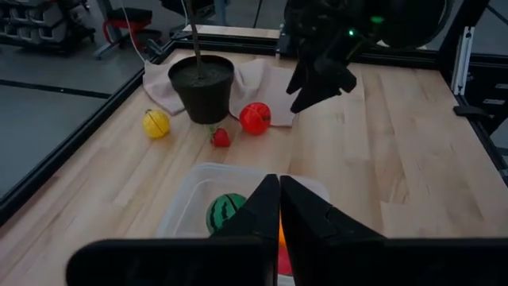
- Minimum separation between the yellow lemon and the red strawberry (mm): 90
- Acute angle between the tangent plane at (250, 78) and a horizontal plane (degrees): 3
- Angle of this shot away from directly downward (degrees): 45
